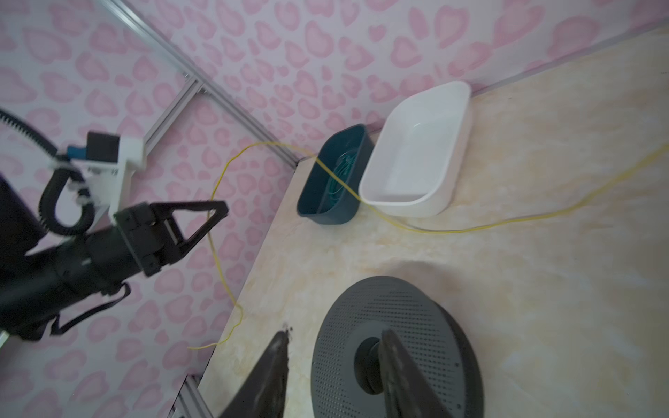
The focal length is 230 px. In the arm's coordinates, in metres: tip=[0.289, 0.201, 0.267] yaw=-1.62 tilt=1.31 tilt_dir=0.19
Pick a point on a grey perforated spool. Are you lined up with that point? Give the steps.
Grey perforated spool: pixel (382, 303)
Where the gripper would land if it went straight down: (499, 403)
Gap right in the image ≈ -0.079 m
Gap up in the image ≈ 0.096 m
Image right, in the arm's axes = (cos(yaw), sin(yaw)) = (cos(-1.62), sin(-1.62)) = (-0.049, -0.999)
Image up, in the arm's axes = (-sin(yaw), cos(yaw)) = (0.999, -0.049)
Move = gap right × image right + gap up × image up = -0.079 × (-0.049, -0.999) + 0.096 × (0.999, -0.049) = (0.100, 0.074) m
Target = tip + move = (0.289, 0.201) + (0.100, 0.074) = (0.389, 0.275) m
Distance to move = √(0.100² + 0.074²) = 0.124 m
Lined up (within 0.02 m)? 0.124 ≥ 0.02, so no
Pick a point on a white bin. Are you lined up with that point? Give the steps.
White bin: pixel (409, 177)
Where the gripper would land if it went straight down: (499, 403)
Gap right in the image ≈ -0.009 m
Gap up in the image ≈ 0.334 m
Image right, in the arm's axes = (cos(yaw), sin(yaw)) = (cos(-1.62), sin(-1.62)) = (-0.049, -0.999)
Image up, in the arm's axes = (-sin(yaw), cos(yaw)) = (0.999, -0.049)
Move = gap right × image right + gap up × image up = -0.009 × (-0.049, -0.999) + 0.334 × (0.999, -0.049) = (0.334, -0.007) m
Target = tip + move = (0.289, 0.201) + (0.334, -0.007) = (0.623, 0.194) m
Distance to move = √(0.334² + (-0.007)²) = 0.334 m
Lined up (within 0.02 m)? 0.334 ≥ 0.02, so no
